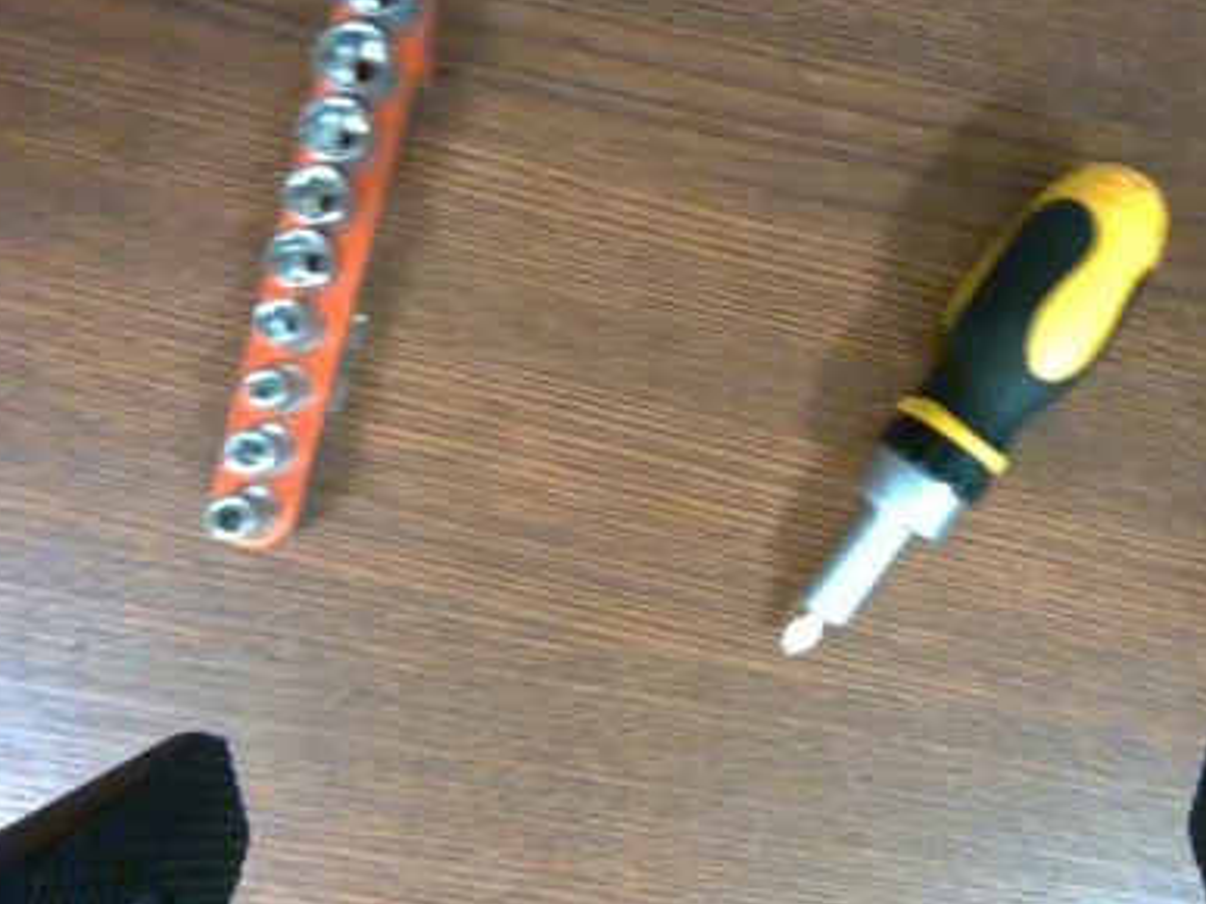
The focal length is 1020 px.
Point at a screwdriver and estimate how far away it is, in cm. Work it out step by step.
Position in the image: (1039, 303)
Opposite edges: (805, 600), (1142, 179)
Span in the image = sqrt((1142 - 805)**2 + (600 - 179)**2) = 539 px
Physical span ~ 10.8 cm
Distance from the camera = focal length * physical span / span in the image = 1020 * 10.8 / 539 = 20.4 cm
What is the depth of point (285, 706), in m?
0.209
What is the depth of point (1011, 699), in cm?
22.3
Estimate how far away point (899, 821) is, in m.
0.221
